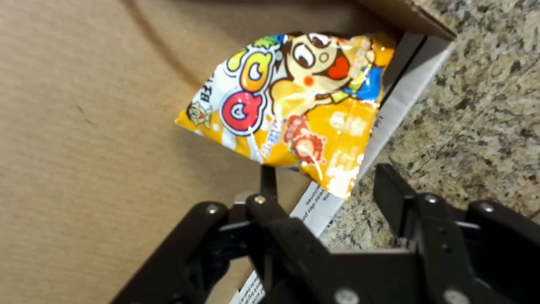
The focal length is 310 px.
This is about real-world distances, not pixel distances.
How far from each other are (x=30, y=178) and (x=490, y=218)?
0.232 meters

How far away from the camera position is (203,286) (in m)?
0.101

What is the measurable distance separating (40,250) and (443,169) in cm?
28.5

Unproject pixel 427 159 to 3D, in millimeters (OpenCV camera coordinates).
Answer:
(119, 5, 237)

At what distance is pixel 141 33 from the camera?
0.158 meters

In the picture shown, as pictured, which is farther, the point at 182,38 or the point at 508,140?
the point at 508,140

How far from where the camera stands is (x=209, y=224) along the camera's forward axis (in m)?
0.106

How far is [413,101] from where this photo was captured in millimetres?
164

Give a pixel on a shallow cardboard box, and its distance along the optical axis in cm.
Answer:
(85, 177), 18.8 cm

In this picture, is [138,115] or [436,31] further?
[138,115]

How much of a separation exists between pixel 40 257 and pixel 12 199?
0.048m

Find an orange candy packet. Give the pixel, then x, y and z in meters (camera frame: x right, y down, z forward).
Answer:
(295,101), at (0.011, -0.023, 0.139)

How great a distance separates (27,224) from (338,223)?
0.216m

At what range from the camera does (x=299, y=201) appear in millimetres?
224

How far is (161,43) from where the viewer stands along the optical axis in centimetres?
16.2

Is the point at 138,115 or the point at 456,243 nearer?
the point at 456,243

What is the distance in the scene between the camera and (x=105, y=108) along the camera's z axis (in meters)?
0.172

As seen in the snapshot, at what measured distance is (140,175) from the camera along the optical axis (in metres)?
0.195

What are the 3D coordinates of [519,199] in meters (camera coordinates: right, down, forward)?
(0.140, 0.026, 0.176)
